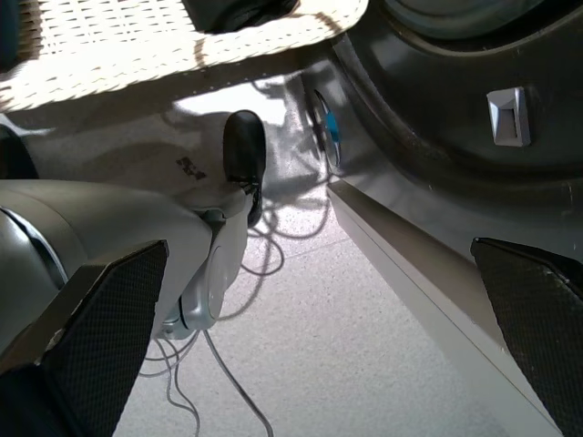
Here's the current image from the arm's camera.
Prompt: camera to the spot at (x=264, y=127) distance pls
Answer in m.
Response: 0.588m from the camera.

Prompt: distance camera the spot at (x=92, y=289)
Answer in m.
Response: The spot at (x=92, y=289) sits about 0.070m away.

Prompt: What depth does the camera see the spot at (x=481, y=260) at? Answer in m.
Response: The camera is 0.098m from the spot at (x=481, y=260).

